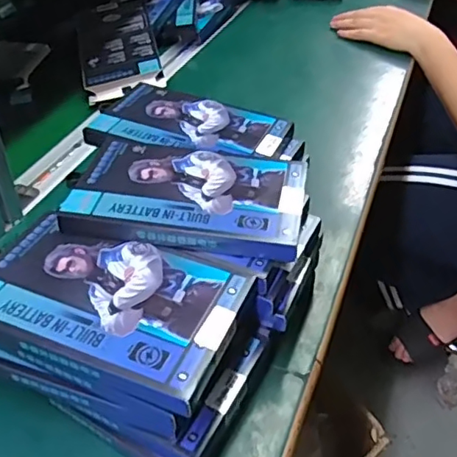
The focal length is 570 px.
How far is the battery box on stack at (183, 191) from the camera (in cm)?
42.6
